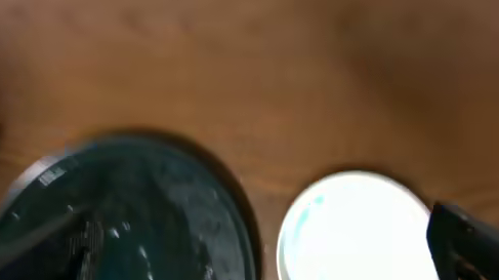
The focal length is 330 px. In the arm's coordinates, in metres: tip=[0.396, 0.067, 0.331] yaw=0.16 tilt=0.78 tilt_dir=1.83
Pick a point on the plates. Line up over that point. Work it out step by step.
Plates: pixel (359, 233)
Where the gripper would land: (283, 229)
Offset right in the image ~ 0.091 m
Offset up in the image ~ -0.002 m
Image right, in the arm's axes = (cos(yaw), sin(yaw)) = (cos(0.16), sin(0.16)) = (0.987, 0.159)
Image up, in the arm's axes = (-sin(yaw), cos(yaw)) = (-0.159, 0.987)
Move = offset right * image right + offset up * image up = 0.091 * (0.987, 0.159) + (-0.002) * (-0.159, 0.987) = (0.090, 0.012) m
New position = tip + move = (0.396, 0.067) + (0.090, 0.012) = (0.486, 0.079) m
Distance to move = sqrt(0.090**2 + 0.012**2) = 0.091 m
Lined up already (within 0.02 m)? 0.091 >= 0.02, so no
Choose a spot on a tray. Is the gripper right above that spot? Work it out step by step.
Tray: pixel (128, 224)
Where the gripper would land: (283, 229)
Offset right in the image ~ -0.199 m
Offset up in the image ~ 0.005 m
Image right, in the arm's axes = (cos(yaw), sin(yaw)) = (cos(0.16), sin(0.16)) = (0.987, 0.159)
Image up, in the arm's axes = (-sin(yaw), cos(yaw)) = (-0.159, 0.987)
Move = offset right * image right + offset up * image up = -0.199 * (0.987, 0.159) + 0.005 * (-0.159, 0.987) = (-0.197, -0.027) m
New position = tip + move = (0.396, 0.067) + (-0.197, -0.027) = (0.199, 0.040) m
Distance to move = sqrt((-0.197)**2 + (-0.027)**2) = 0.199 m
Lined up (within 0.02 m)? 0.199 >= 0.02, so no
